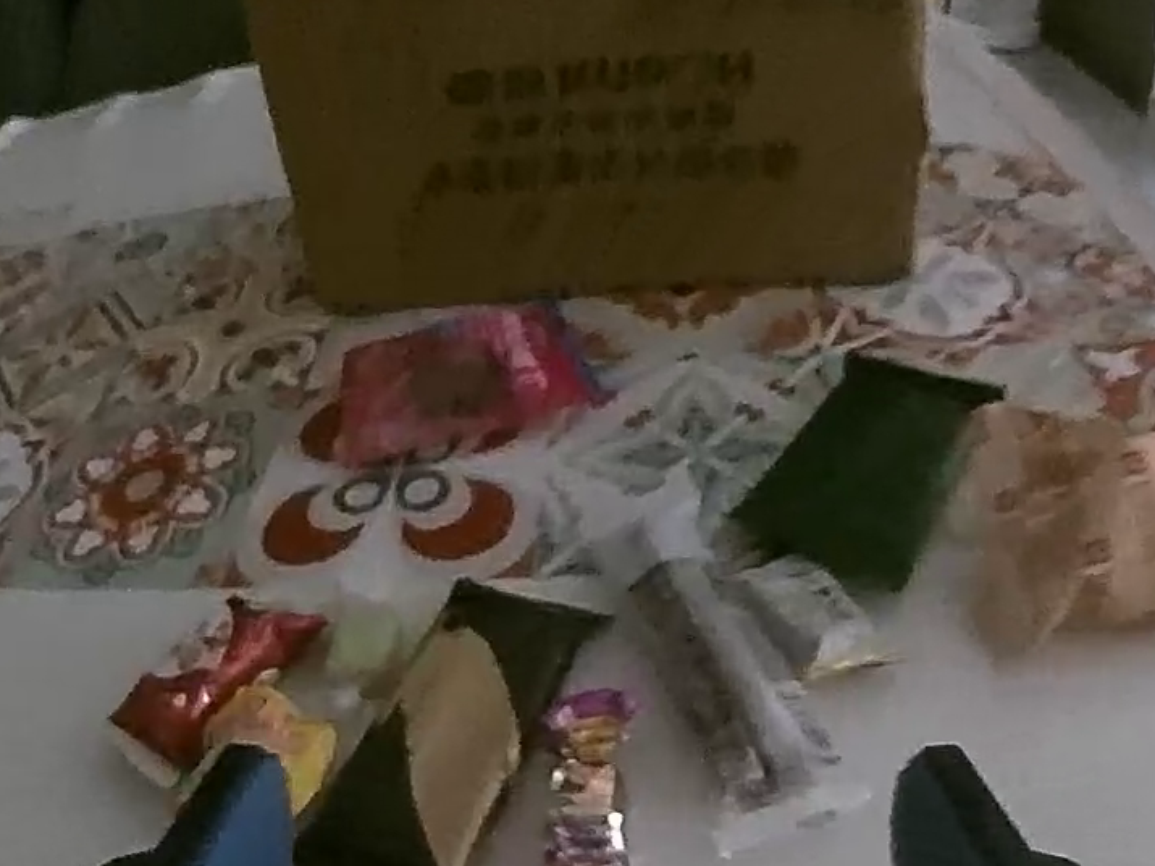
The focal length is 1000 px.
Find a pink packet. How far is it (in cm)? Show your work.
Location: (454, 378)
Edge pixels: (334, 426), (576, 344)
Apparent size = sqrt((576 - 334)^2 + (426 - 344)^2) = 256 px
Real size: about 8.0 cm
Distance from the camera = focal length * real size / apparent size = 1000 * 8.0 / 256 = 31.2 cm
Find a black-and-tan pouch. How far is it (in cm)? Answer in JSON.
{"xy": [441, 758], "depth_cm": 20.5}
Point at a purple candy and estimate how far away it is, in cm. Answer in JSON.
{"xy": [577, 798], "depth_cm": 18.9}
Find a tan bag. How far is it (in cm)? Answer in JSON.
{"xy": [1100, 540], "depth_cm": 20.7}
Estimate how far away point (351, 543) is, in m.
0.28
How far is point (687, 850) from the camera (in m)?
0.20
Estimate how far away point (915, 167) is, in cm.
32.3
